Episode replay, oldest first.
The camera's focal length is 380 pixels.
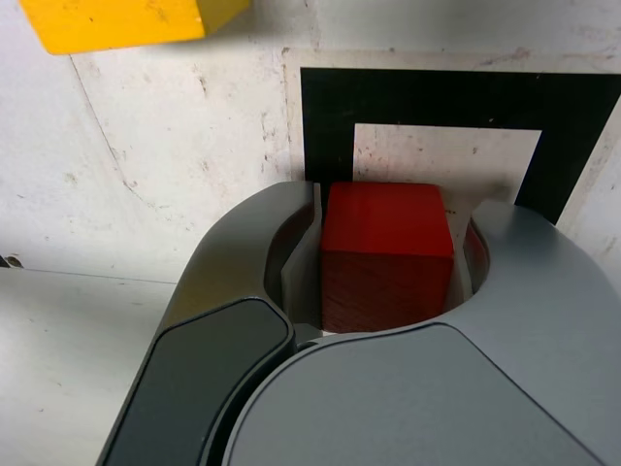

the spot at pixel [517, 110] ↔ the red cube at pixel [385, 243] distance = 6.1 centimetres
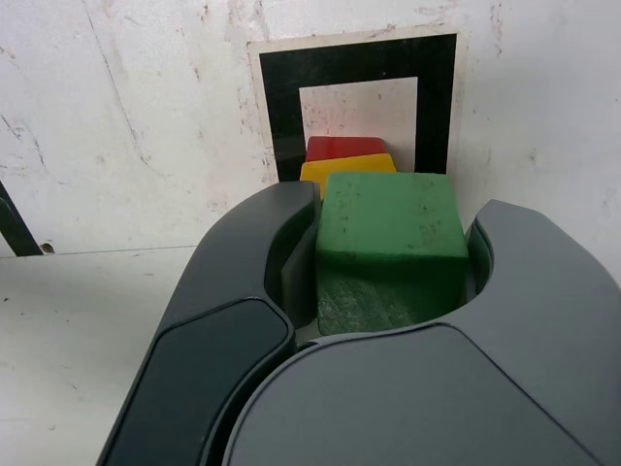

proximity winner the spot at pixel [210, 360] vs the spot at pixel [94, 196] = the spot at pixel [210, 360]
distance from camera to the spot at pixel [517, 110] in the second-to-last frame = 11.9 centimetres
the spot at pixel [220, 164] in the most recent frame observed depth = 22.2 centimetres
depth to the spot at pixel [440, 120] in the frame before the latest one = 12.5 centimetres
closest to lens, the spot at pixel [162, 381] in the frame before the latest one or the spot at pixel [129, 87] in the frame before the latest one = the spot at pixel [162, 381] in the frame before the latest one
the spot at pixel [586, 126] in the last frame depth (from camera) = 20.4 centimetres
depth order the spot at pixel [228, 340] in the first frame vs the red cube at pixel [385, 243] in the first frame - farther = the red cube at pixel [385, 243] in the first frame
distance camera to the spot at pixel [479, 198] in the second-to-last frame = 14.2 centimetres
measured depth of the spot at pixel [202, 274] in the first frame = 8.4 centimetres
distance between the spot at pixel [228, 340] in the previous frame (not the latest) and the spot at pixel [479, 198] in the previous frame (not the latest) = 11.3 centimetres
